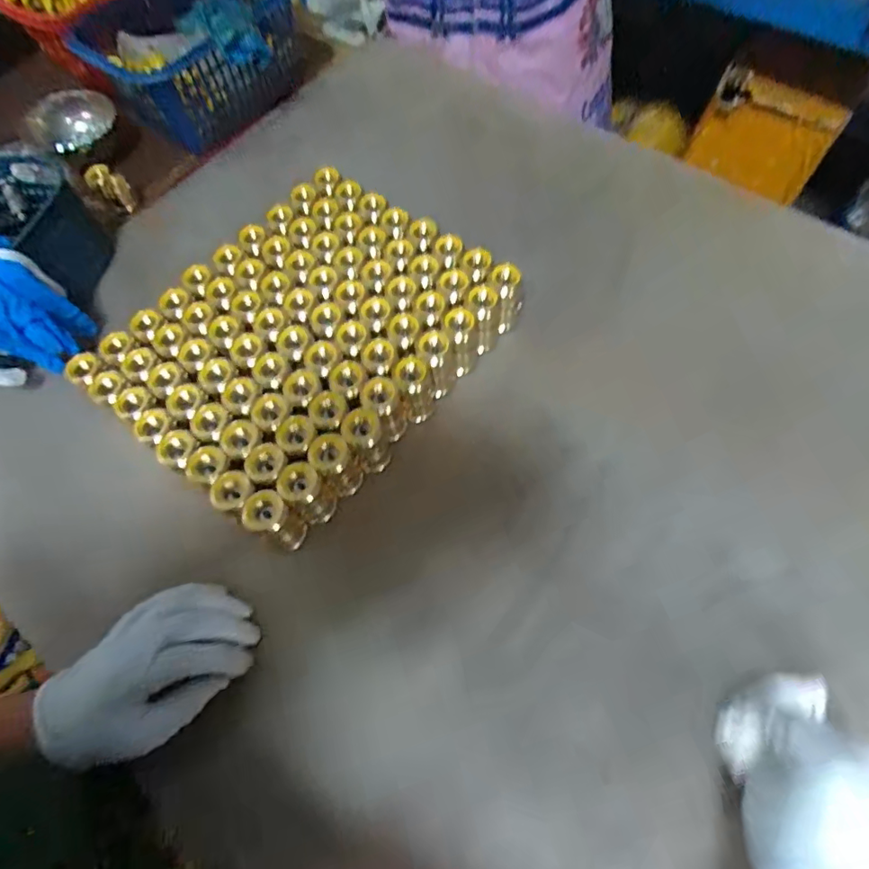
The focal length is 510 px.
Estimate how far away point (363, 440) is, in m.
0.423
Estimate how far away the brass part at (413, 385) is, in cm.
45.7
